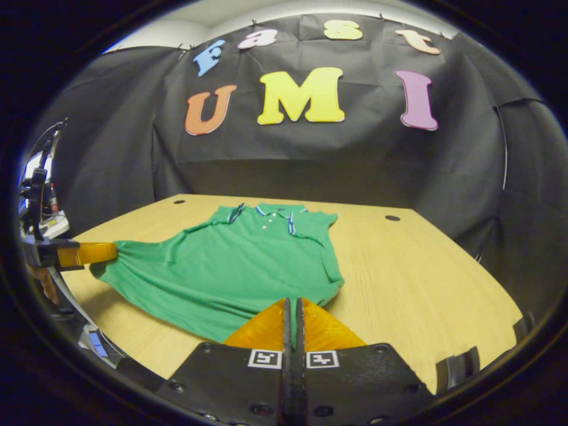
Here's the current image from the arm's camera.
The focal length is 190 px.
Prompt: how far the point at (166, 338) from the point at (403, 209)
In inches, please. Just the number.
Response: 33.5

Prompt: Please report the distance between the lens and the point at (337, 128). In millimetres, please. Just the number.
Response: 634

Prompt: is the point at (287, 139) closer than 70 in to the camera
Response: yes

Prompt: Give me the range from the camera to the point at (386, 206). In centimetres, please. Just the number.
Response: 69.7

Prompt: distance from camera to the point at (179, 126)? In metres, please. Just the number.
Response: 0.851

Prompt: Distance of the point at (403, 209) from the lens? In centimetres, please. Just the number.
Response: 66.8

